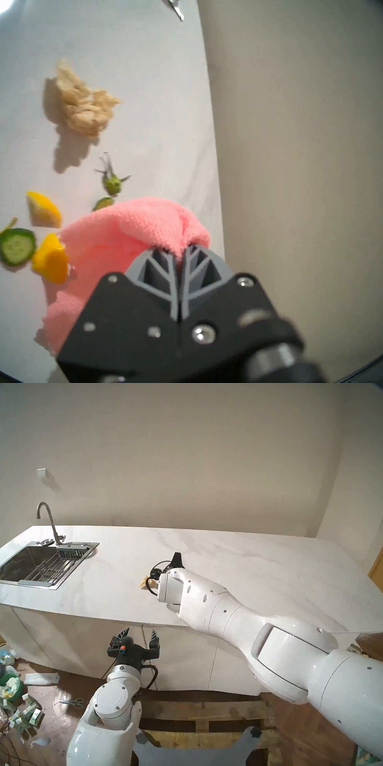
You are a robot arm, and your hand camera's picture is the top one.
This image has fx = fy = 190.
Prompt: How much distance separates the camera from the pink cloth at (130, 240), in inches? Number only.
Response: 4.5

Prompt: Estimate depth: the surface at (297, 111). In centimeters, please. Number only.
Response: 73.6

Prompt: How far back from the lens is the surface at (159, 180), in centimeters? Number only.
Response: 30.3

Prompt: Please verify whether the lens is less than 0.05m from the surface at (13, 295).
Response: No

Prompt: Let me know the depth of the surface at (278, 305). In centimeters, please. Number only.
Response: 89.1

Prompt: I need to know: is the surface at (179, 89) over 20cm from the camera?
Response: Yes

